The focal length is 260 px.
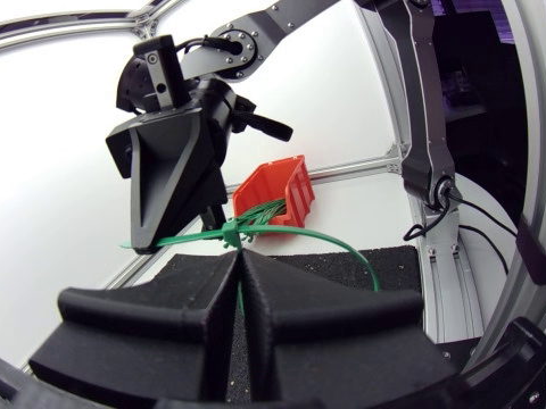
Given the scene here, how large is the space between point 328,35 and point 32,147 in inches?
33.24

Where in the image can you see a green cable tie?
[231,236]

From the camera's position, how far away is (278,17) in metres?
0.21

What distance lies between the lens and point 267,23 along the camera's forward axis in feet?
0.66

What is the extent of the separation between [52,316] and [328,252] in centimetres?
67.2

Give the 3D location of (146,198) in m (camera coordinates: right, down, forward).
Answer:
(-0.062, -0.002, 0.117)

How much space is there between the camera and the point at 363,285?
1.248ft

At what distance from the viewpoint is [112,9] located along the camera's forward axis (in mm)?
518

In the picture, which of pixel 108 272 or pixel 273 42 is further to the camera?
pixel 108 272

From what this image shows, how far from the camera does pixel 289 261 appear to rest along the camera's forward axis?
1.645 feet

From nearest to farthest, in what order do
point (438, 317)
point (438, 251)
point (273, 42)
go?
1. point (273, 42)
2. point (438, 317)
3. point (438, 251)

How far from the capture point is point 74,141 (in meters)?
0.53

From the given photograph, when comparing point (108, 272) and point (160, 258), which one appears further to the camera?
point (160, 258)

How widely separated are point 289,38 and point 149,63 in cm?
66.2

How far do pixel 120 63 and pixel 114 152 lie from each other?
74.5cm

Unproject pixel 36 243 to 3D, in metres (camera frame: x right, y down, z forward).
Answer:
(-0.549, 0.109, 0.415)

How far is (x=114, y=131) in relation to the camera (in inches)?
6.84

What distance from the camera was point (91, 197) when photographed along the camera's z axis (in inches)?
22.57
